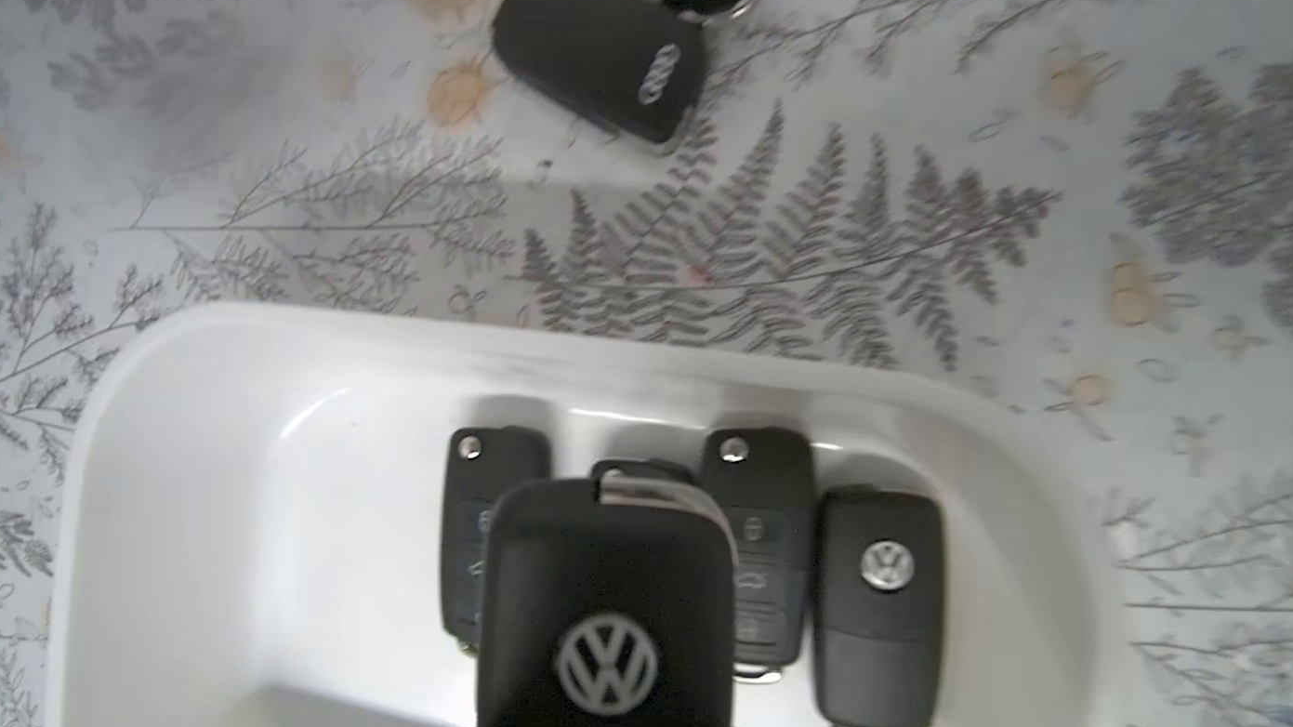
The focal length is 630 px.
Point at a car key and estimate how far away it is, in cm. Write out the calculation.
Location: (606, 672)
Endpoints: (476, 717), (728, 721)
Size in the image = sqrt((728 - 476)^2 + (721 - 717)^2) = 252 px
Actual size: about 3.3 cm
Distance = focal length * actual size / size in the image = 630 * 3.3 / 252 = 8.2 cm
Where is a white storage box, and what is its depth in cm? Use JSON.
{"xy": [165, 625], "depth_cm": 19.3}
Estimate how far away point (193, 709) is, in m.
0.203
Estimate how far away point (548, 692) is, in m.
0.079
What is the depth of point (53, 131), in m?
0.242
